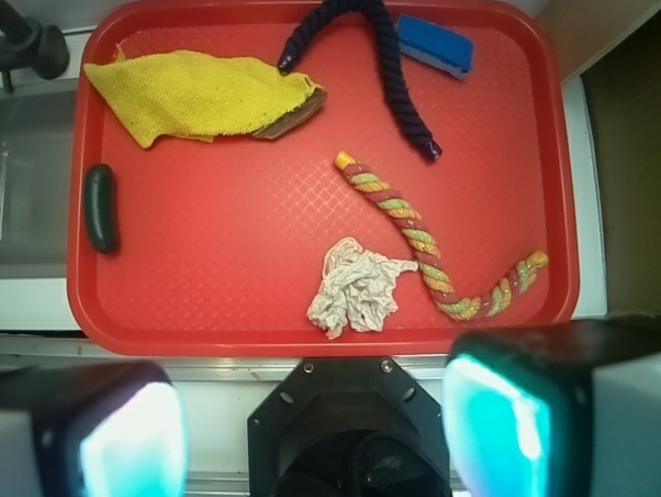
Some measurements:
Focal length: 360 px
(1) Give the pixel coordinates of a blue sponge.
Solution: [437, 44]
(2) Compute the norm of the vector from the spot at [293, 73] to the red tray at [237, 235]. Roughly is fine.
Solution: About 14 centimeters
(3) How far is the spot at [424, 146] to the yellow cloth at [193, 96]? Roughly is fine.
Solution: About 18 centimeters
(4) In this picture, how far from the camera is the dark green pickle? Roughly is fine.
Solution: About 26 centimeters
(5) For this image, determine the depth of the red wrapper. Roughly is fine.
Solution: Not found
